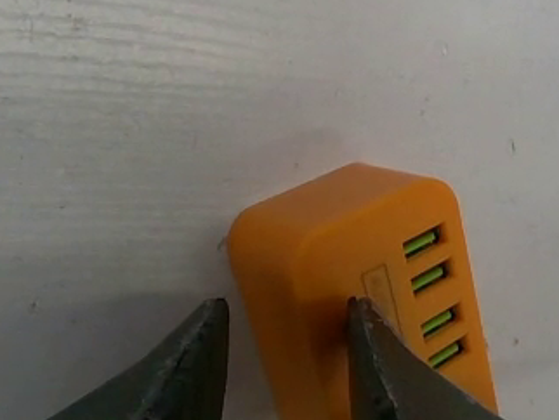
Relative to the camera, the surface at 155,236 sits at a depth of 15.7 centimetres.
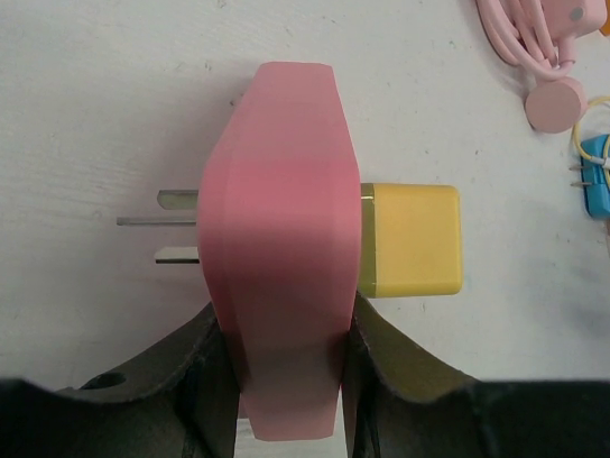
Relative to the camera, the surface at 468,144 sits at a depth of 26.7 centimetres.
